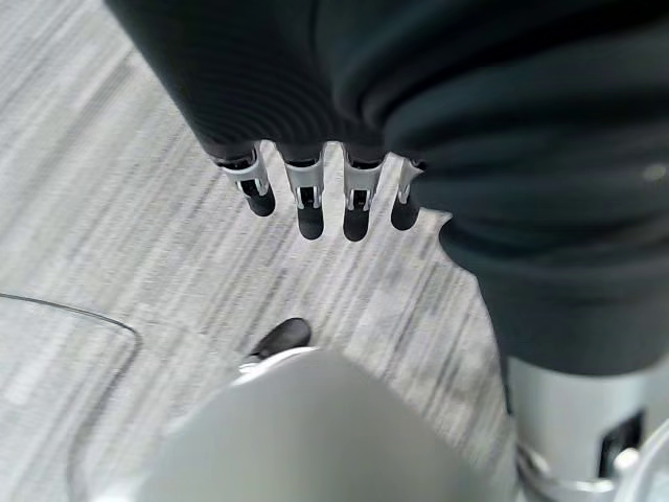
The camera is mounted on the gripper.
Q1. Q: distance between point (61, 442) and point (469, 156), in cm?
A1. 71.6 centimeters

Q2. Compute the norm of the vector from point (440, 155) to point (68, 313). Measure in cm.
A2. 67.8 centimeters

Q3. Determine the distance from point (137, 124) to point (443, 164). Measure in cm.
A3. 68.2 centimeters

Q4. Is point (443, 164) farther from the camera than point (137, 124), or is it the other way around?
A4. point (137, 124)

